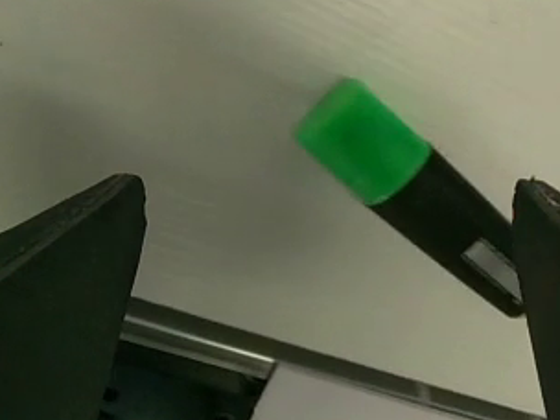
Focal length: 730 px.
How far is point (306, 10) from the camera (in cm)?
20.9
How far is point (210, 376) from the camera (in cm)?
25.5
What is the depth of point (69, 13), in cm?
20.2
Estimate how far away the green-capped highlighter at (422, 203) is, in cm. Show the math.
Physical span ≈ 2.6 cm
Edges: (398, 230), (454, 169)
Apparent span = sqrt((454 - 398)^2 + (230 - 169)^2) = 83 px
Depth = focal length * physical span / apparent span = 730 * 2.6 / 83 = 22.9 cm
